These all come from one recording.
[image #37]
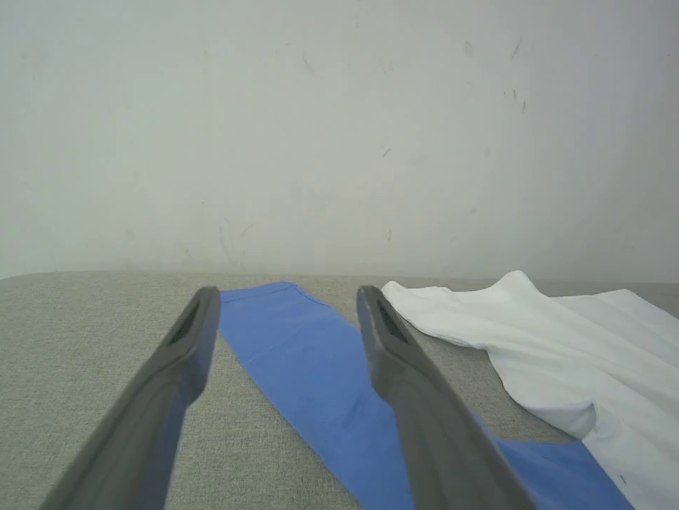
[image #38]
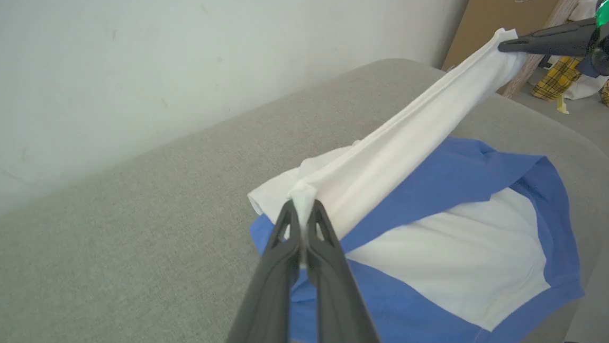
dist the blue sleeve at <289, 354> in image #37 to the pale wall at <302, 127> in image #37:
26.0 cm
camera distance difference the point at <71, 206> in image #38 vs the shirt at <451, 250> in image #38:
5.5 cm
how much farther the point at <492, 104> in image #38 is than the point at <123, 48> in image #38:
9.9 cm
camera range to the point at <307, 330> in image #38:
20.1 cm
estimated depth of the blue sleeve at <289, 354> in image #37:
27.9 cm
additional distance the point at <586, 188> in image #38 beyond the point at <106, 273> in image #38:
9.0 cm
